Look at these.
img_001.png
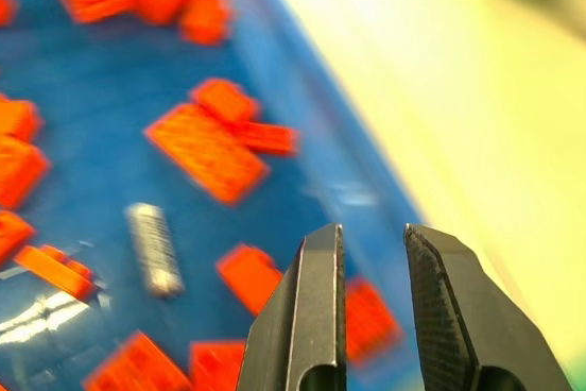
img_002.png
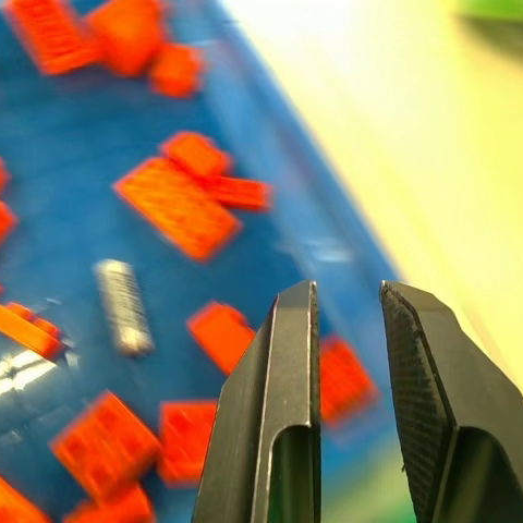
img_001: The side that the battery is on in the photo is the left.
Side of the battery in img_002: left.
